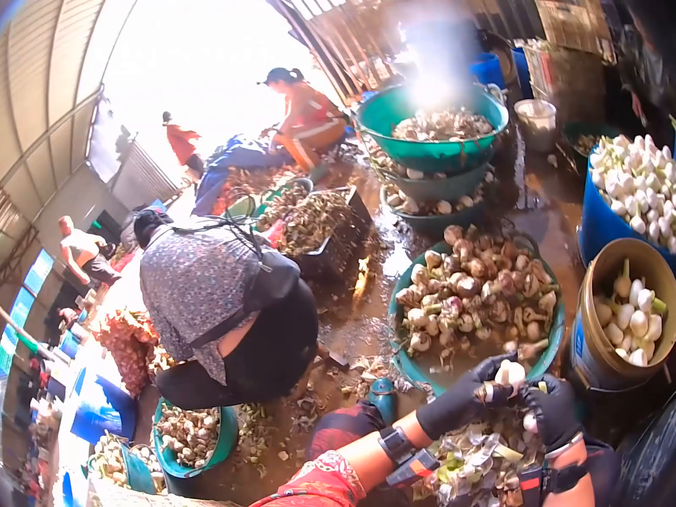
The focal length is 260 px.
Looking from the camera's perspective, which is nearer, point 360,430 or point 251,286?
point 360,430

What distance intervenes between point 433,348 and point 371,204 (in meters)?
0.941

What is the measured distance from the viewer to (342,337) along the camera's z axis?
96.7cm

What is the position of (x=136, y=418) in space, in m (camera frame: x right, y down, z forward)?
(-1.390, 1.138, 1.119)

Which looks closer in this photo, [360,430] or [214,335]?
[360,430]

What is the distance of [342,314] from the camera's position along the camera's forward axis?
3.408 ft

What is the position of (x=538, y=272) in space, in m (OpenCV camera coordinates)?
(0.550, 0.045, 0.557)

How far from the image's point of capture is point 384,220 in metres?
1.265

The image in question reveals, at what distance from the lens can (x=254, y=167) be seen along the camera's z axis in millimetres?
2345

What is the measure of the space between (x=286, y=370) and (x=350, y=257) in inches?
23.98

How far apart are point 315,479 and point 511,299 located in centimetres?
63.7

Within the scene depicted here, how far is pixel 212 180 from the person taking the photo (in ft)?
7.319

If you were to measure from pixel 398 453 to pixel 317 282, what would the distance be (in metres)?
0.962

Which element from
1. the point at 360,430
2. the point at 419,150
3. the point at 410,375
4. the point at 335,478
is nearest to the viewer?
the point at 335,478

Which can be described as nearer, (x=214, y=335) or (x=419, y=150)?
(x=214, y=335)

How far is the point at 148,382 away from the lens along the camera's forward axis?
4.285ft

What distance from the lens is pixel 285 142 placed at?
169.5 centimetres

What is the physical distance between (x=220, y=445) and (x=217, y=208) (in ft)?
6.657

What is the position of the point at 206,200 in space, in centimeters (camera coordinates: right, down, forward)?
(-124.2, -51.7, 222.5)

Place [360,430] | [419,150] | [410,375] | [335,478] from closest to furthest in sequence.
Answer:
[335,478] < [360,430] < [410,375] < [419,150]

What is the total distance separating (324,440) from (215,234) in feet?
1.910

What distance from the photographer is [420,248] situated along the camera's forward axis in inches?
42.66

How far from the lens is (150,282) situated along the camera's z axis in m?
0.598
